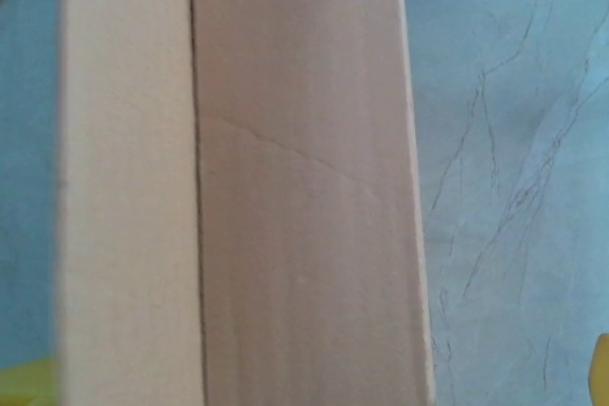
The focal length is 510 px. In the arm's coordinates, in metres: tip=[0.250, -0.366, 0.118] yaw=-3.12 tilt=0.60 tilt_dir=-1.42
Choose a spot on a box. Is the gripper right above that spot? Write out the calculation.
Box: at (298, 247)
Going straight down, the gripper lands at: (373, 364)
Error right in the picture: about -0.012 m
Error up in the picture: about 0.021 m
Picture right, in the arm's axes = (cos(yaw), sin(yaw)) = (cos(-3.12), sin(-3.12)) = (-1.000, -0.022)
Picture up, in the arm's axes = (-sin(yaw), cos(yaw)) = (0.022, -1.000)
Move = error right * picture right + error up * picture up = -0.012 * (-1.000, -0.022) + 0.021 * (0.022, -1.000) = (0.012, -0.021) m
New position = tip + move = (0.250, -0.366) + (0.012, -0.021) = (0.262, -0.387) m
Distance to move = sqrt(0.012^2 + (-0.021)^2) = 0.024 m
Lined up (within 0.02 m)? 0.024 >= 0.02, so no
